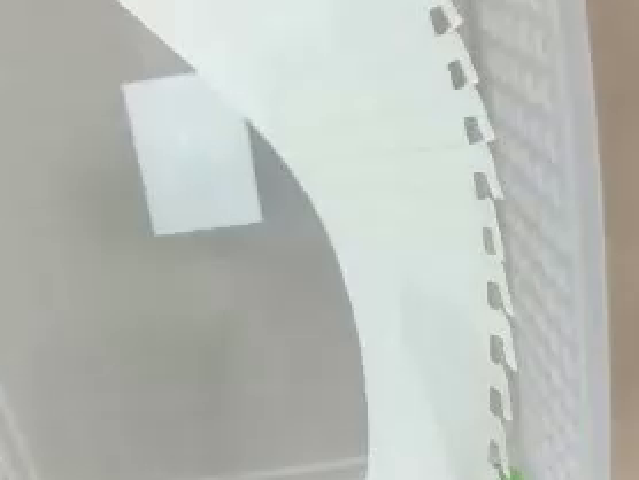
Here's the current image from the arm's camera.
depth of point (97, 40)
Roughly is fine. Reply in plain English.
The distance between the lens and point (97, 40) is 243 mm.

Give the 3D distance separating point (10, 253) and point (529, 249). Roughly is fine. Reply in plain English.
Point (10, 253) and point (529, 249) sit about 168 mm from each other.

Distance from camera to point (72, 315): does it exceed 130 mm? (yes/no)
yes

